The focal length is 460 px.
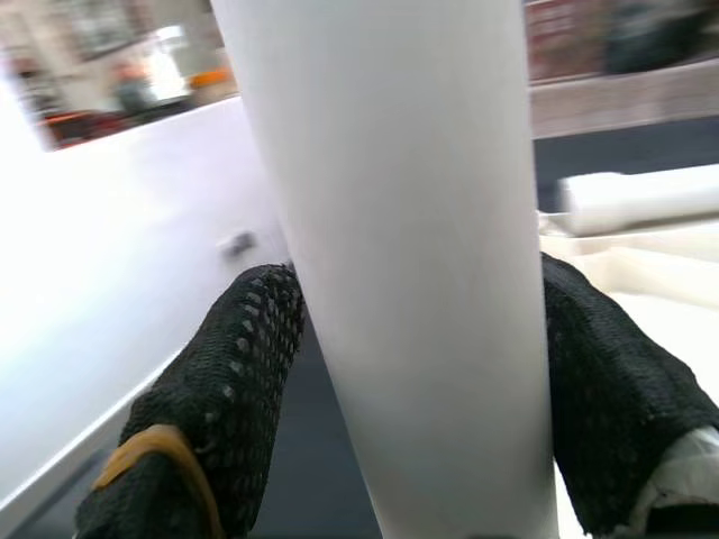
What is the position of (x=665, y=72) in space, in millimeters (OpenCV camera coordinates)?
(627, -404, 939)

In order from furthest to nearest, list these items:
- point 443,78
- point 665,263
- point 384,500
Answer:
point 665,263, point 384,500, point 443,78

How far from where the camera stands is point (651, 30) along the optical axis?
94.2 cm

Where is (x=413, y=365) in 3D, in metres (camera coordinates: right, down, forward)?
(0.007, 0.013, 0.061)

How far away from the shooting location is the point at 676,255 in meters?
0.29

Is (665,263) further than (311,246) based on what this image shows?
Yes

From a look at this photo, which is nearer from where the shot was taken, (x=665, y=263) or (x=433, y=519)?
(x=433, y=519)

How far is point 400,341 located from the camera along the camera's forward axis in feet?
0.20

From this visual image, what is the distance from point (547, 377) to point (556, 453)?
0.01 meters

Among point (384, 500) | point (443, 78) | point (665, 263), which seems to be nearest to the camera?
point (443, 78)

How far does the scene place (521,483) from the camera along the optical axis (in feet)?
0.22

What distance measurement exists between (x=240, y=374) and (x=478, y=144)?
44 mm

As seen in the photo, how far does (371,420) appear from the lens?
68 millimetres

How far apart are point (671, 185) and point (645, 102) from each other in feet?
2.69

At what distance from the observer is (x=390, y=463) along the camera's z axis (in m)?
0.07

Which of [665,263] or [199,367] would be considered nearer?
[199,367]

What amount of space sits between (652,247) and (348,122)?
1.020ft

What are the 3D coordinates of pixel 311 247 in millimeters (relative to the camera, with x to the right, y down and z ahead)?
(-7, -3, 62)

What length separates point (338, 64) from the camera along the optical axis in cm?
5.2

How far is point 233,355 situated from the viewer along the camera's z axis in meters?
0.06

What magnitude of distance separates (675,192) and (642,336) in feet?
1.06

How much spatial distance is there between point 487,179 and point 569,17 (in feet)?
3.85

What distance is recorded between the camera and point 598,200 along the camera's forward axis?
341mm
